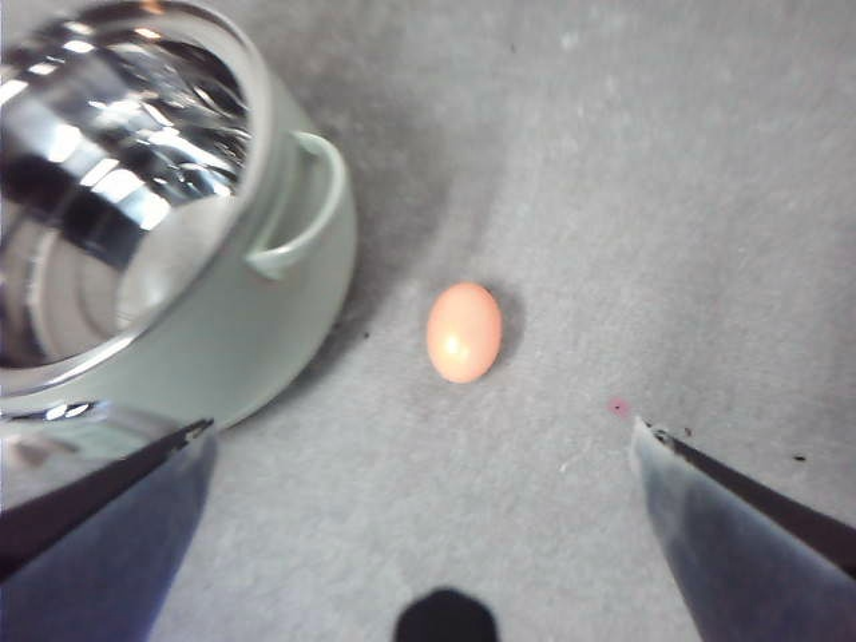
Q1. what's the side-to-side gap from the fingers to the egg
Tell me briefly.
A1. To line the gripper up with the egg, it needs to move 1.4 cm right.

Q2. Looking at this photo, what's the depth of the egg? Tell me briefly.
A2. The camera sees the egg at a depth of 32.8 cm.

